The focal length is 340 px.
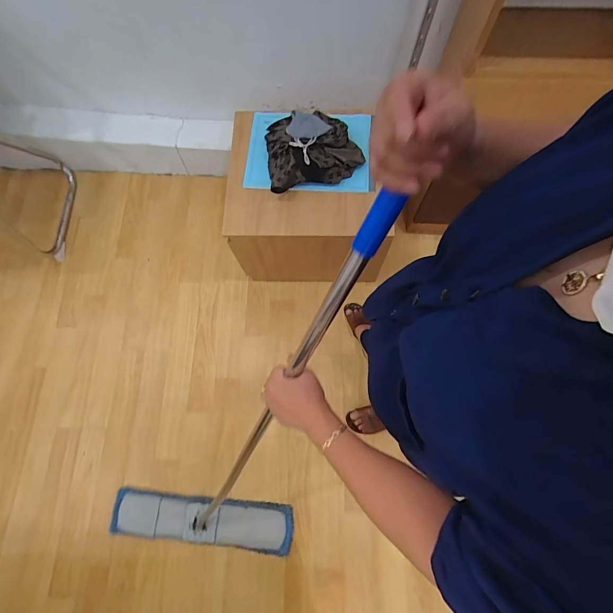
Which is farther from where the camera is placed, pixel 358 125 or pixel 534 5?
pixel 358 125

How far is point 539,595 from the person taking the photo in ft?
0.57

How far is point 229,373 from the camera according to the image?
4.464 ft

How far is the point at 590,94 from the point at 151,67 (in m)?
1.33

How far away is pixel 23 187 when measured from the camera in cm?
150.5

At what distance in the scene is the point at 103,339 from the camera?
53.43 inches

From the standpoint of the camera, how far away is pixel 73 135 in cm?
147.4

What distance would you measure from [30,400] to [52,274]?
0.49m

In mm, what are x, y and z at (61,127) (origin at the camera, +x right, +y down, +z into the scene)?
(-1011, -741, 1413)

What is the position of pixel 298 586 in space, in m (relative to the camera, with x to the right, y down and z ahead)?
(-0.027, 0.904, 1.104)

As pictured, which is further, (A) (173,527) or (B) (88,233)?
(B) (88,233)

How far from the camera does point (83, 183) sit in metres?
1.53

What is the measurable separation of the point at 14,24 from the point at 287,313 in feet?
4.03

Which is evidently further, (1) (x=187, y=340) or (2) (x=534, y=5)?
(1) (x=187, y=340)

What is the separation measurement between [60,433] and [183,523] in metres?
0.57

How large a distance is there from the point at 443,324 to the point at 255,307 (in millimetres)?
1133

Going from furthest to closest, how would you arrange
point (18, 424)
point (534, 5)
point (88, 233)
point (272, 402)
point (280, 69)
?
point (88, 233), point (18, 424), point (280, 69), point (534, 5), point (272, 402)

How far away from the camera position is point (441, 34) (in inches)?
43.86

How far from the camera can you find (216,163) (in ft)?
4.86

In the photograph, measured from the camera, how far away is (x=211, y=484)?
1255mm

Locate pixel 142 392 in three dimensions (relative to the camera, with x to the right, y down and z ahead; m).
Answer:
(-0.617, 0.322, 1.286)

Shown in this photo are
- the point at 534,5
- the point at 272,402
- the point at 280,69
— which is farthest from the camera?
the point at 280,69

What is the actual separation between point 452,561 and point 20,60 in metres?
1.72
